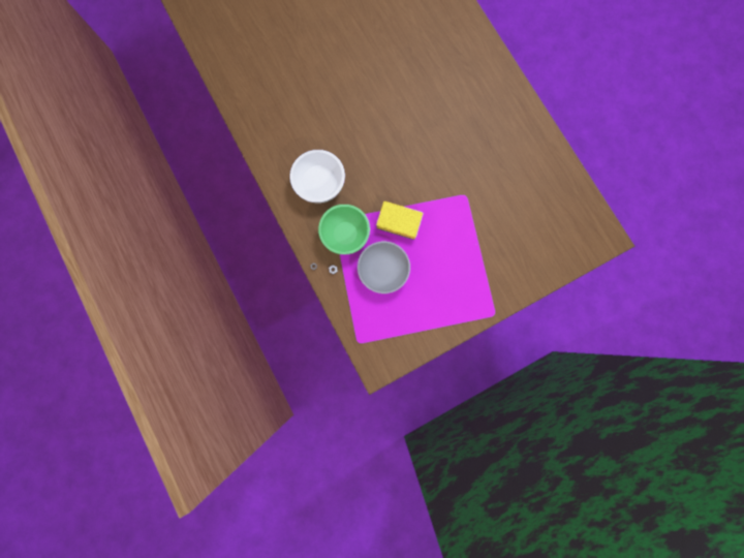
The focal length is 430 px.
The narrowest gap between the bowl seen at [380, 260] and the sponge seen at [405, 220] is 2.8 cm.
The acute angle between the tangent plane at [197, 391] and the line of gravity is 0°.
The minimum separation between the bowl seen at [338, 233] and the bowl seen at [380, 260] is 0.7 cm.
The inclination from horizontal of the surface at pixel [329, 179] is 0°.
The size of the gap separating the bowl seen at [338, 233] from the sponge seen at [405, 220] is 1.8 cm.
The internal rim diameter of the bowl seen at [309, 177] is 10.8 cm.
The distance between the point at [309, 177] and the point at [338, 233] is 14.4 cm.
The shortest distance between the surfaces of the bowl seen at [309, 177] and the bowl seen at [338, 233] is 2.0 cm.
